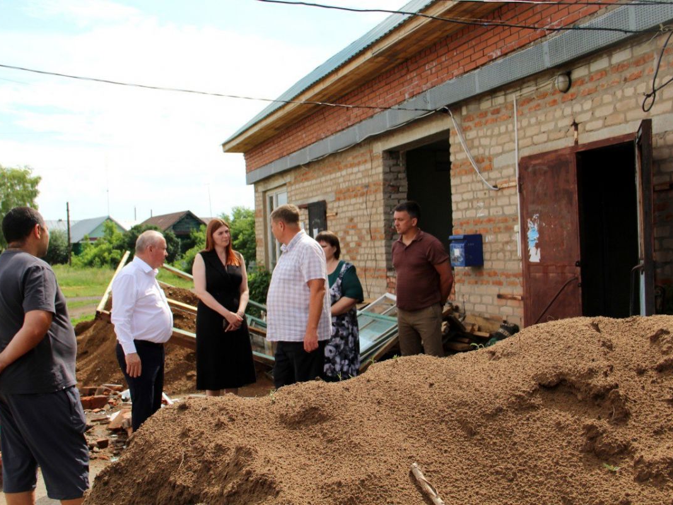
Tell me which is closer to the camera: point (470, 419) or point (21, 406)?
point (470, 419)

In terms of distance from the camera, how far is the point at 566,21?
5.67 m

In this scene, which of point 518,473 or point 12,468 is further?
point 12,468

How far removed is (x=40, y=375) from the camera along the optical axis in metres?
2.96

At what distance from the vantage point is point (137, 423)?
4162 mm

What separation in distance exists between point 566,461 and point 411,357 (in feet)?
3.99

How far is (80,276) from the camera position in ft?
111

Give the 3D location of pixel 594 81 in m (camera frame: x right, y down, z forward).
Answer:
(2.49, -1.65, 5.52)

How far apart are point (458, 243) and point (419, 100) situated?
2136 mm

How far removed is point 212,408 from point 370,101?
23.7 feet

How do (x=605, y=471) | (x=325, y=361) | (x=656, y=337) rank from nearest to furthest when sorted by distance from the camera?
1. (x=605, y=471)
2. (x=656, y=337)
3. (x=325, y=361)

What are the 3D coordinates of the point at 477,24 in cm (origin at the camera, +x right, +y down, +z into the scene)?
(157, -254, 638)

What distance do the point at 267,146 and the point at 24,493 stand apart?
11.2m

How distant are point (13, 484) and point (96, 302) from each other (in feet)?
63.4

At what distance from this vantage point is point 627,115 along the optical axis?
5209 millimetres

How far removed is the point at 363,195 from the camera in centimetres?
949

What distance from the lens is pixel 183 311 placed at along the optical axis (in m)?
8.42

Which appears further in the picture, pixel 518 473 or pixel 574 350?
pixel 574 350

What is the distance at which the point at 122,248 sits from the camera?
140 ft

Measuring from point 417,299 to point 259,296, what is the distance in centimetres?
809

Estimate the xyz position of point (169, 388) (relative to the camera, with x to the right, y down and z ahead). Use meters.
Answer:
(-2.11, 1.72, 7.18)

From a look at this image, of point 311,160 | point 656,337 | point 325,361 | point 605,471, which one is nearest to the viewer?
point 605,471

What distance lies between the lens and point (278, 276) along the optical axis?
13.9ft
